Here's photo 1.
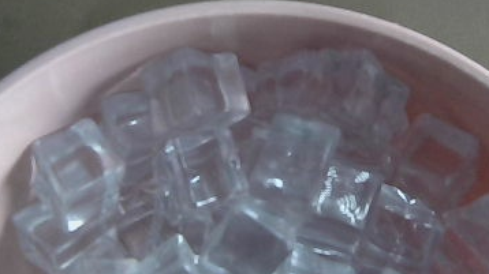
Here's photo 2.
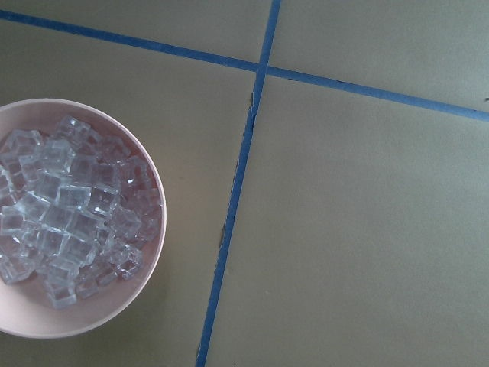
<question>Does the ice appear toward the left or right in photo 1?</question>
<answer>Right</answer>
